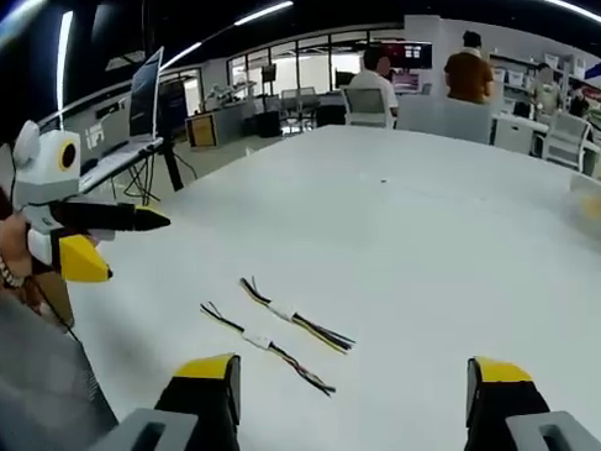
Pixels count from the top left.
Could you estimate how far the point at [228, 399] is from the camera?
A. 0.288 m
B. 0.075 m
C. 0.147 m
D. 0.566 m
B.
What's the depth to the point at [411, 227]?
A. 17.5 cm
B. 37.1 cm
B.
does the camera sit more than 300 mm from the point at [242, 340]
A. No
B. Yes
A.
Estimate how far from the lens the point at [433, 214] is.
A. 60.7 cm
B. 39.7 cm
B.
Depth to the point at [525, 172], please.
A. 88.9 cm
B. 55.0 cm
B.
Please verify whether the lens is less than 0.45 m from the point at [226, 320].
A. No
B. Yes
B.
